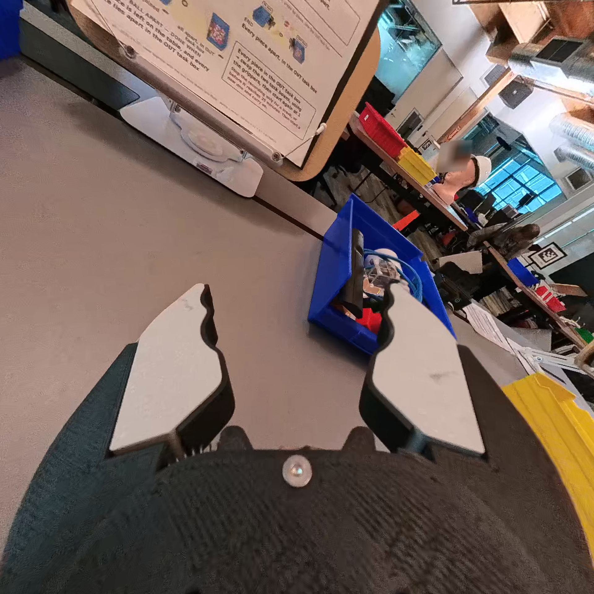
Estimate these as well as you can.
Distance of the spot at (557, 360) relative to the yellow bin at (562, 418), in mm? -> 579
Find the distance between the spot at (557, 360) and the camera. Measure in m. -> 0.844
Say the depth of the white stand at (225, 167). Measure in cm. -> 46.1
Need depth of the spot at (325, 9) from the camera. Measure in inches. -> 12.6
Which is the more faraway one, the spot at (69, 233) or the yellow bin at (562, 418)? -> yellow bin at (562, 418)
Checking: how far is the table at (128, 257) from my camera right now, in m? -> 0.255
